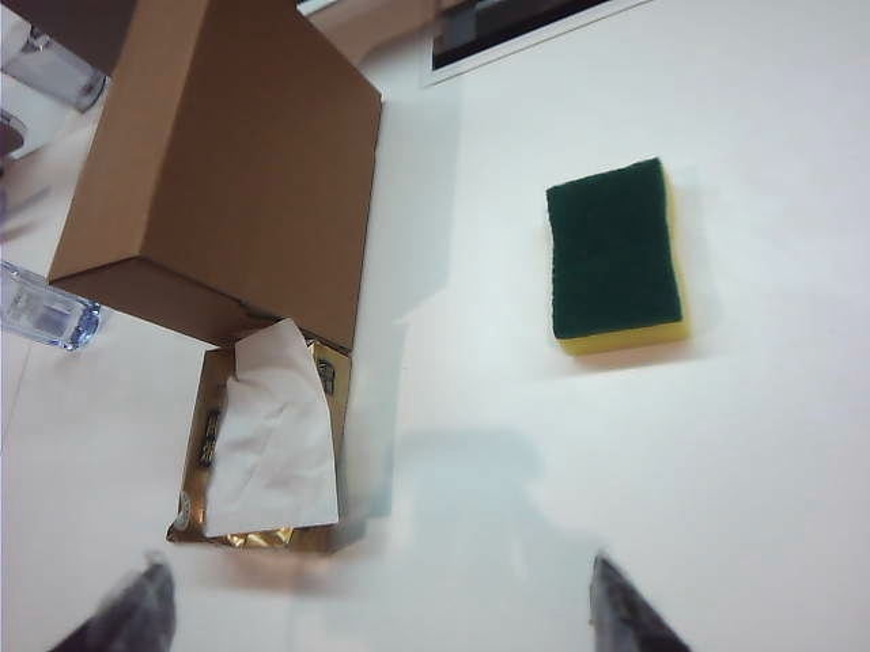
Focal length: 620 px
- how far do the fingers have to go forward to get to the tissue pack
(A) 23 centimetres
(B) 83 centimetres
(C) 158 centimetres
(D) 43 centimetres
- (A)
- how much left or right till im lined up with the tissue pack
(A) left 11 centimetres
(B) right 11 centimetres
- (A)
- how much left or right till im lined up with the sponge
(A) right 10 centimetres
(B) left 10 centimetres
- (A)
- what's the forward distance to the sponge from the fingertips along the gripper's pointing direction
(A) 88 centimetres
(B) 26 centimetres
(C) 48 centimetres
(D) 162 centimetres
- (B)
